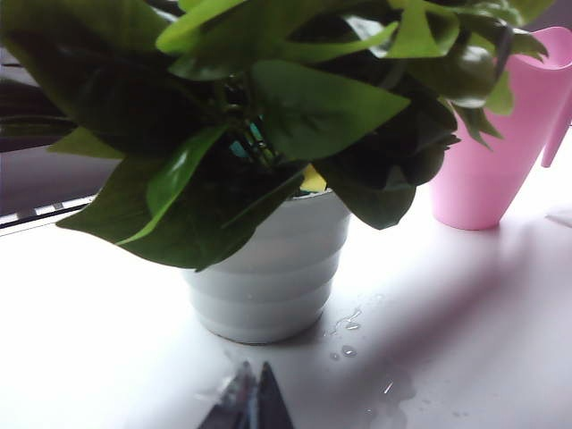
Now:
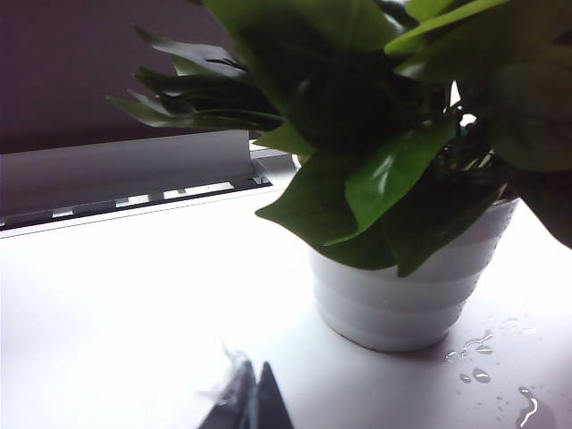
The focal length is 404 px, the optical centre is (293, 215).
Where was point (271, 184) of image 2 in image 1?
hidden
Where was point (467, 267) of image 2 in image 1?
[318, 252]
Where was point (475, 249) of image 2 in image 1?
[321, 235]
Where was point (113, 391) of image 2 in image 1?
out of view
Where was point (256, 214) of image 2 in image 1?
[59, 224]
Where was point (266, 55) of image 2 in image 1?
[43, 58]
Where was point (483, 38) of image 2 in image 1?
[236, 37]
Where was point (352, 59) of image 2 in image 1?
[135, 59]
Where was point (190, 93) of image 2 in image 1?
out of view
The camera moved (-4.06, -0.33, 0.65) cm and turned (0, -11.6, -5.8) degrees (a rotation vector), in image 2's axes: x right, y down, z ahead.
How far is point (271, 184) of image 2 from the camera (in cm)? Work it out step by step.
Same point in image 1: hidden, so can't triangulate
Estimated depth ≈ 56.6 cm
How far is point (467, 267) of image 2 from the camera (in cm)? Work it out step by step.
Same point in image 1: (318, 252)
Lens distortion: small
Without the rotation = (318, 252) rotated by (0, 11.6, 5.8) degrees = (398, 260)
Parallax in x = 398 - 467 = -69 px
Pixels from centre = 398 - 293 = 105 px
Depth = (focal length × move right - pixels from centre × move ahead) / parallax = (404 × (-4.06) - 105 × 0.65) / (-69) = (-1640.24 - 68.25) / (-69) = -1708.49 / (-69) = 24.8 cm
